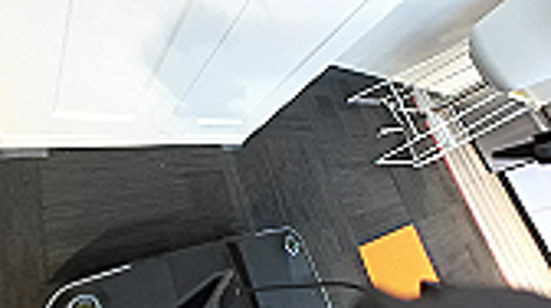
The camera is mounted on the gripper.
[INFO] d(the orange square at <398, 260>, point <510, 250>): 170 cm
[INFO] the orange square at <398, 260> depth value: 157 cm
[INFO] point <385, 106> z distance from camera: 236 cm
[INFO] lens-to-point <437, 237> distance: 192 cm
[INFO] point <24, 47> distance from viewpoint: 55 cm
[INFO] camera-to-point <267, 54> distance: 79 cm
